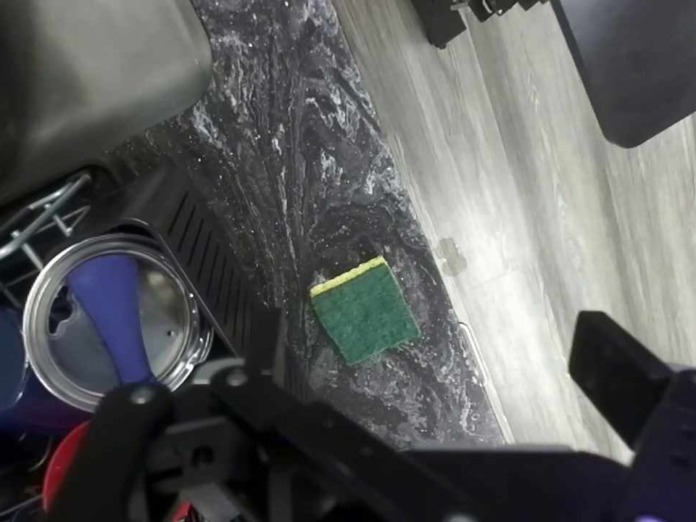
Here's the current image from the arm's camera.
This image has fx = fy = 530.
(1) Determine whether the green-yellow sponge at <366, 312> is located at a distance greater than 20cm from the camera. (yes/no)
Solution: yes
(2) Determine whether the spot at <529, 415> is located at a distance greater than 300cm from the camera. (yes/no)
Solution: no
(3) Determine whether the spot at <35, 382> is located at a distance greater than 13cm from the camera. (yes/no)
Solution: yes
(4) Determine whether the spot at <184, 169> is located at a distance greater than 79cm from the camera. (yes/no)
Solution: no
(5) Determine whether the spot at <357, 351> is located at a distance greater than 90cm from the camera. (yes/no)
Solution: no
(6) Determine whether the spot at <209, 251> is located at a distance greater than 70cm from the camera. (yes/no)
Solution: no
